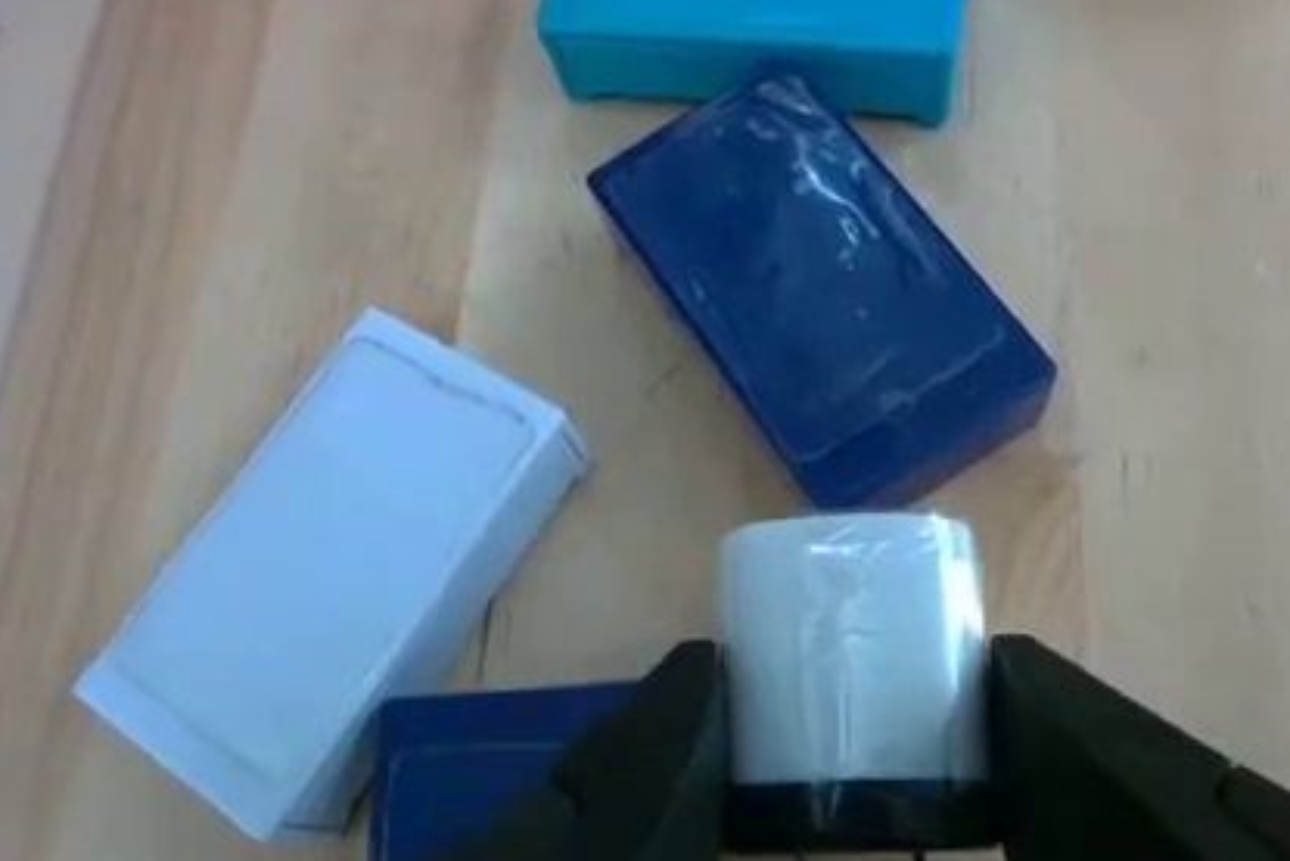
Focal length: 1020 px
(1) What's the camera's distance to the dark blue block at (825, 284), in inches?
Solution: About 5.1 in.
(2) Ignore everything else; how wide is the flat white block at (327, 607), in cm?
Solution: The flat white block at (327, 607): about 3.7 cm.
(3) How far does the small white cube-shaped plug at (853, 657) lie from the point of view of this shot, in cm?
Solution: The small white cube-shaped plug at (853, 657) sits about 9.7 cm away.
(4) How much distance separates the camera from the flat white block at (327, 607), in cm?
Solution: 12.4 cm from the camera.
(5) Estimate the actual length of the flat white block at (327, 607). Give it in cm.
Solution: Probably 6.2 cm.
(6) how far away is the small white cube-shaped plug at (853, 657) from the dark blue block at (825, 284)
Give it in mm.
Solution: Estimated: 53 mm.
